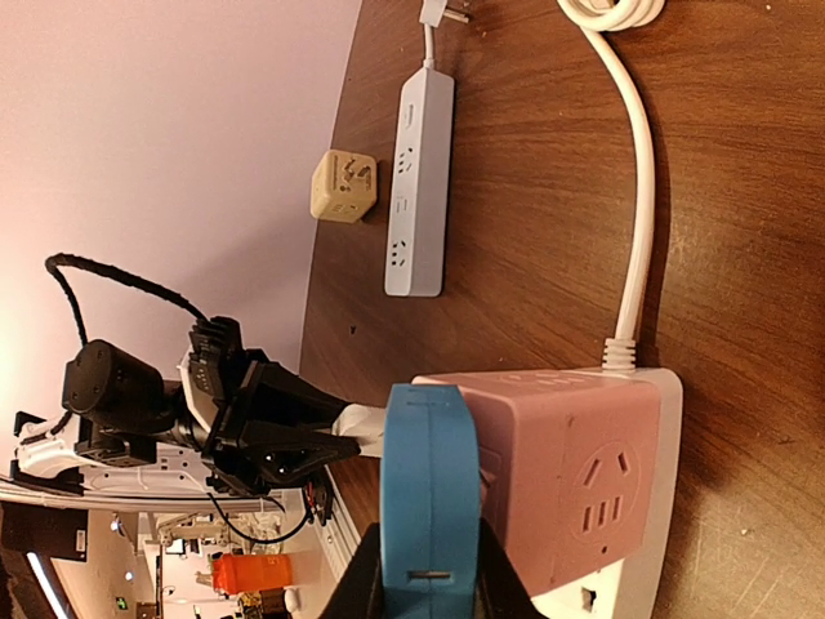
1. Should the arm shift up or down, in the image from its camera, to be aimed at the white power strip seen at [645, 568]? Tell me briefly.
In the picture, down.
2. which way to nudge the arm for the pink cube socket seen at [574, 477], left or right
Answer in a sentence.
Pretty sure it's right.
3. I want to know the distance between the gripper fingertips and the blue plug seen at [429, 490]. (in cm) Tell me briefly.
My estimate: 2.9 cm.
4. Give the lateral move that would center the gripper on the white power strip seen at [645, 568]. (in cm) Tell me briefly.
Something like 8.3 cm to the right.
